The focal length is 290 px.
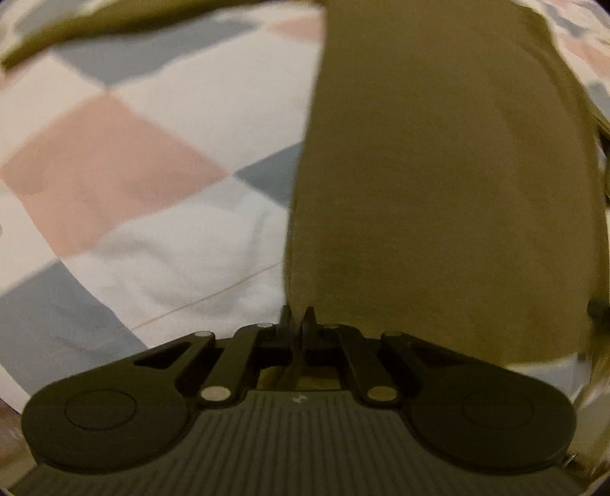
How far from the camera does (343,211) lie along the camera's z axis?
159mm

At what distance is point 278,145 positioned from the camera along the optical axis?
0.173 meters

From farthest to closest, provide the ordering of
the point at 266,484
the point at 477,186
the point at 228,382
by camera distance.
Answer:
1. the point at 477,186
2. the point at 228,382
3. the point at 266,484

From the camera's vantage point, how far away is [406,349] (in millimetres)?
83

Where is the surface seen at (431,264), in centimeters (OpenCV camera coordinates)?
(7.8, 1.2, 15.7)

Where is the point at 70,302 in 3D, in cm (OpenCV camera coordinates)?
(-14.7, 3.8, 13.7)

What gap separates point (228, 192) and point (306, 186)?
0.047 meters

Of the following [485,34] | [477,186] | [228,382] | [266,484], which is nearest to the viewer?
[266,484]

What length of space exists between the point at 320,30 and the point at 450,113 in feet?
0.404

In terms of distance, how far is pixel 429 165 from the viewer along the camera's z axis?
16.5cm

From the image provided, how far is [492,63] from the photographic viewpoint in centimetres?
19.4

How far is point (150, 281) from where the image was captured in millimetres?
154

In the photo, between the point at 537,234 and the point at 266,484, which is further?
the point at 537,234

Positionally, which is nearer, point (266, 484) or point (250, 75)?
point (266, 484)

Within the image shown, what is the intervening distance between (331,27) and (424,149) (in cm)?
13.1

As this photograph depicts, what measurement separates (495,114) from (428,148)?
95 mm

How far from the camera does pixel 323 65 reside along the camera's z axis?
0.583 feet

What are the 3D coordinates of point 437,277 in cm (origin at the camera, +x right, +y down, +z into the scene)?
(8.2, 2.0, 15.5)

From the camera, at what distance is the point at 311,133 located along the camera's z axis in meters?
0.171

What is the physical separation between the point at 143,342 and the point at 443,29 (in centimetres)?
36.1

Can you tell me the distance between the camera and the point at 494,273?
0.520 feet

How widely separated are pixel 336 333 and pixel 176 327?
0.335 ft

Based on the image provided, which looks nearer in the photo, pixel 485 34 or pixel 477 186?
pixel 477 186
